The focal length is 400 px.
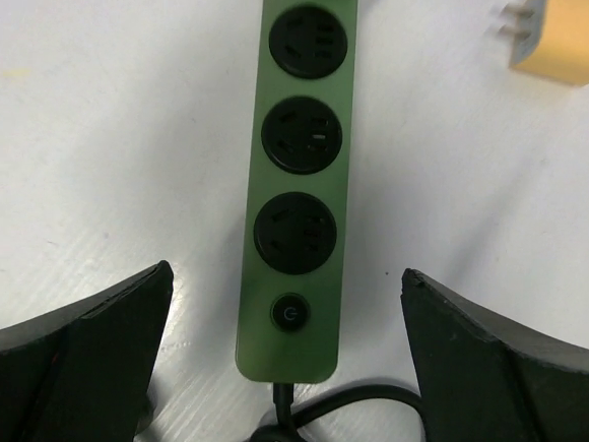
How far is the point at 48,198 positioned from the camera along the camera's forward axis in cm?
19.9

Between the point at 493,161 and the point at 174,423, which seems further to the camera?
the point at 493,161

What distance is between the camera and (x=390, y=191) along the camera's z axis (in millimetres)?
213

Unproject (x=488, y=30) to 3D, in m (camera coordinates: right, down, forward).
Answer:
(0.112, -0.109, 0.227)

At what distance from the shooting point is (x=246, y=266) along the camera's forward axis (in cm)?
17.7

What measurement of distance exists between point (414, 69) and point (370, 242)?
10.0cm

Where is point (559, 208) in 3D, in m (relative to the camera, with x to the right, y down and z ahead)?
(0.150, -0.007, 0.220)

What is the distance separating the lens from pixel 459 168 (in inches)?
8.56

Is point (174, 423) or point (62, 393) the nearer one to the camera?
point (62, 393)

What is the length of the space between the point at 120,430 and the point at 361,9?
22.5cm

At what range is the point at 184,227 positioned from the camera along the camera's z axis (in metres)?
0.20

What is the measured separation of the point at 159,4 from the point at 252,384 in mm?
204

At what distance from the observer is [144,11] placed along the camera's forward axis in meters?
0.21

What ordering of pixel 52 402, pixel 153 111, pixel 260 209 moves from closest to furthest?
pixel 52 402, pixel 260 209, pixel 153 111

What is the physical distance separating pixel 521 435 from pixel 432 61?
0.20 meters

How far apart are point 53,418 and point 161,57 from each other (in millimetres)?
182

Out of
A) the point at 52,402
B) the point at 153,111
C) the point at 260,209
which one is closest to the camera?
the point at 52,402

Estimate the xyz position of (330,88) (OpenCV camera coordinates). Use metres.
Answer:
(0.017, -0.061, 0.185)

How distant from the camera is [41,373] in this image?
0.07 meters

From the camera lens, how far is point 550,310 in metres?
0.21

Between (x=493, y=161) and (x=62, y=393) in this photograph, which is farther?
(x=493, y=161)

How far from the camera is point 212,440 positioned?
7.62 inches
